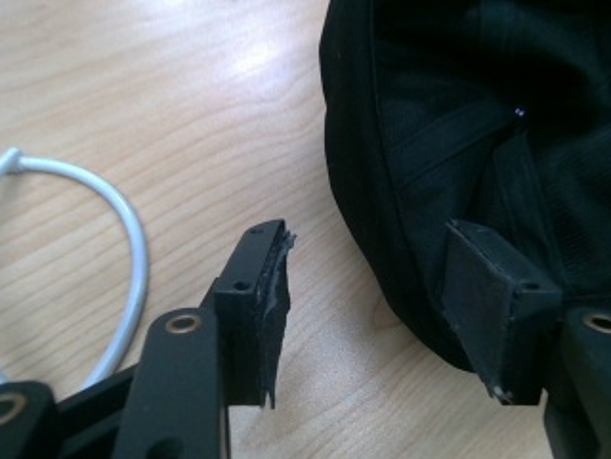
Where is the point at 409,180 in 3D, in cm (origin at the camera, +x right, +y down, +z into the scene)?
(3.7, -1.7, 14.6)

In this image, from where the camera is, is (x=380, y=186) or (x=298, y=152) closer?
(x=380, y=186)

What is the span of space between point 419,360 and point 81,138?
6.97 inches

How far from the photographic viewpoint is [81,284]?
15.5cm

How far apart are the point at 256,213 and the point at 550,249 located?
0.113 m

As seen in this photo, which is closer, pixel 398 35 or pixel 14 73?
pixel 398 35

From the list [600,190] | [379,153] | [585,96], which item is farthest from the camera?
[585,96]

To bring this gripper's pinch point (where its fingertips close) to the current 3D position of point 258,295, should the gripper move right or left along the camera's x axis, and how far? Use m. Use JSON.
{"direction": "left", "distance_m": 0.023}

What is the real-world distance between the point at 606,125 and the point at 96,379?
8.07 inches

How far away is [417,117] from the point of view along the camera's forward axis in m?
0.164

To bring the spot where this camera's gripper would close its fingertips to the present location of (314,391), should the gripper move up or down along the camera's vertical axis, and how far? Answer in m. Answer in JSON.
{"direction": "down", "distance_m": 0.045}

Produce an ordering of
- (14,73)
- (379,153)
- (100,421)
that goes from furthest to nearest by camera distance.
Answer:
(14,73) → (379,153) → (100,421)

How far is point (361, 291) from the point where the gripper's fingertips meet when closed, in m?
0.043

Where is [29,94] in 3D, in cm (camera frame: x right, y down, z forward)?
(-14.0, -6.8, 21.3)

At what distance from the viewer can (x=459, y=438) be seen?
12.4cm

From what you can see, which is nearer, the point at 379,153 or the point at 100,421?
the point at 100,421

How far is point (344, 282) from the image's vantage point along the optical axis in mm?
154

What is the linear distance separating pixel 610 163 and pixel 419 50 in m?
0.087

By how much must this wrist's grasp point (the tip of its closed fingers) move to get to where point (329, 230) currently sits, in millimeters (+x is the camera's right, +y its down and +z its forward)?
(-5, -6, 54)

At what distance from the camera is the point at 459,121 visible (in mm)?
164

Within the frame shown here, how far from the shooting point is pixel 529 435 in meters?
0.123

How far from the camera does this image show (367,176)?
0.095m

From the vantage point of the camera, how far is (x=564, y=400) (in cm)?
6.3

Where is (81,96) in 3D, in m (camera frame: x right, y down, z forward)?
(-0.113, -0.067, 0.212)

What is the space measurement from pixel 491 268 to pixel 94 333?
0.130 m

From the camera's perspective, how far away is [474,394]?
13.0cm

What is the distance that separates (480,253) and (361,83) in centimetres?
4.4
